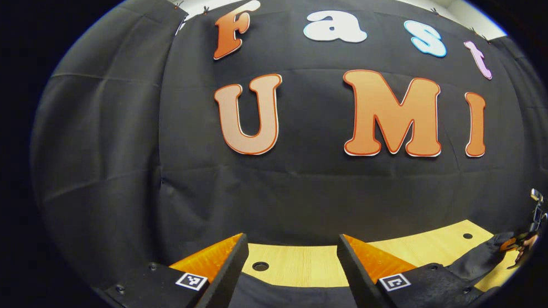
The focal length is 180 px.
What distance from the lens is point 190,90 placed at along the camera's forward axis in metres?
0.576

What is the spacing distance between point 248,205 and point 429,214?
65.5 cm

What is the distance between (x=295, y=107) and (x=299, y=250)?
0.545 metres

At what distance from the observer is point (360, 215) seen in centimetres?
48.3

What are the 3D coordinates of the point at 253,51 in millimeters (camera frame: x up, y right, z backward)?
(388, -78, -498)

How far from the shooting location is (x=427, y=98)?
0.359 m

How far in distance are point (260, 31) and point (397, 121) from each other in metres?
0.562

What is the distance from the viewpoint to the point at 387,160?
0.435 metres

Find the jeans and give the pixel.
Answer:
(485, 258)

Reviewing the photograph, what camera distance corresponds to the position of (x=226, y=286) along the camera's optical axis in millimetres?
73

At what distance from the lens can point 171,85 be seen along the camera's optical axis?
0.579 metres

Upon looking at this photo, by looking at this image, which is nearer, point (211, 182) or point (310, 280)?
point (310, 280)

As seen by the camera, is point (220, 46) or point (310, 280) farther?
point (220, 46)

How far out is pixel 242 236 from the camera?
0.133 metres

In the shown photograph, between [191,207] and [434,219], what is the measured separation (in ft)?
3.082

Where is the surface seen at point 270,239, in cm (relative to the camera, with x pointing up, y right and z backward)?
(-35.7, -2.1, -58.7)

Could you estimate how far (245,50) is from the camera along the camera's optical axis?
50.6 centimetres
